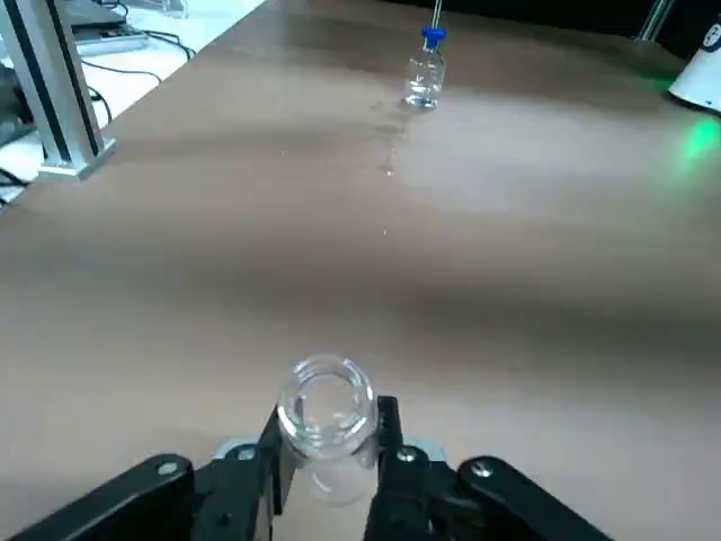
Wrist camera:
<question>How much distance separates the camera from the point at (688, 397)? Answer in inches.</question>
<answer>12.2in from the camera.</answer>
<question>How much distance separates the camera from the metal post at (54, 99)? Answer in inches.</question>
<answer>15.6in from the camera.</answer>
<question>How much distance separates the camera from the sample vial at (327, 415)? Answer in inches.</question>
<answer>5.6in from the camera.</answer>
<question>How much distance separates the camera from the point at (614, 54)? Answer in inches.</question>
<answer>45.7in from the camera.</answer>
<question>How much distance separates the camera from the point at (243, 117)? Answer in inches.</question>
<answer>23.3in from the camera.</answer>
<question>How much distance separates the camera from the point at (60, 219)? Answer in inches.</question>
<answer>15.1in from the camera.</answer>
